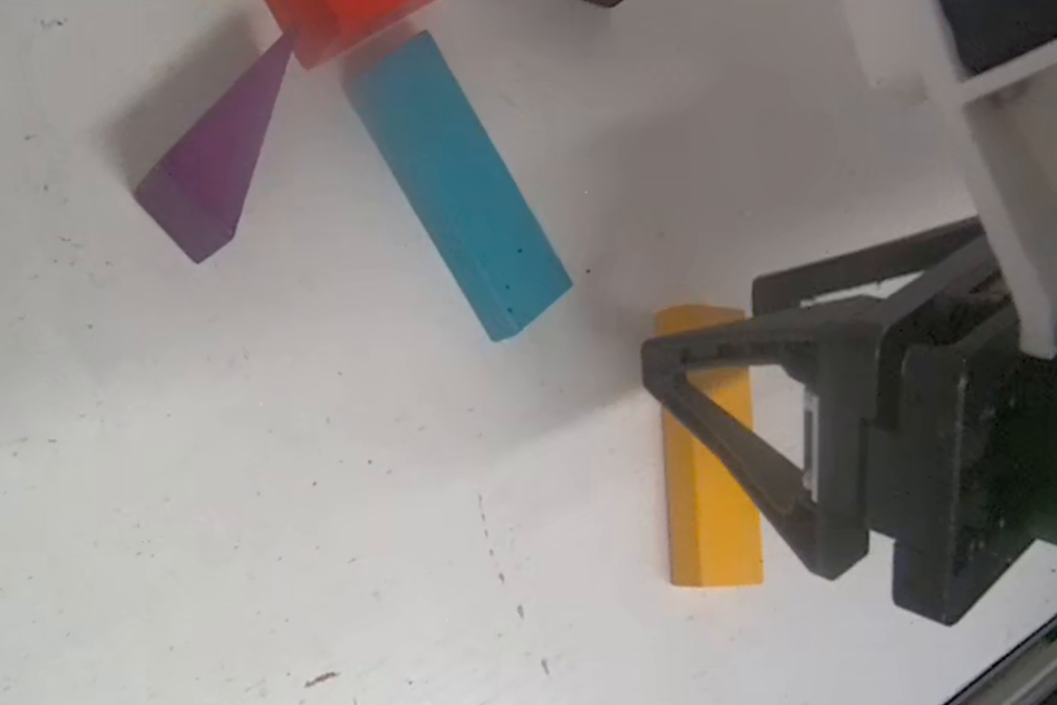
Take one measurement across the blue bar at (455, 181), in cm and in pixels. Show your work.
Real size ≈ 9.2 cm
Edges: (380, 50), (535, 321)
Size in pixels = √((535 − 380)² + (321 − 50)²) = 312 px
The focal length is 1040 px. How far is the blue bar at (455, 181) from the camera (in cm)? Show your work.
Distance = focal length × real size / size in pixels = 1040 × 9.2 / 312 = 30.7 cm
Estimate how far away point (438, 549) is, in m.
0.317
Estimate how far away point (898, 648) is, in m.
0.405
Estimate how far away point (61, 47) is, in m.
0.286
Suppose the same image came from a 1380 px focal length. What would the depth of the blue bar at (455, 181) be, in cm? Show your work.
Distance = focal length × real size / size in pixels = 1380 × 9.2 / 312 = 40.7 cm
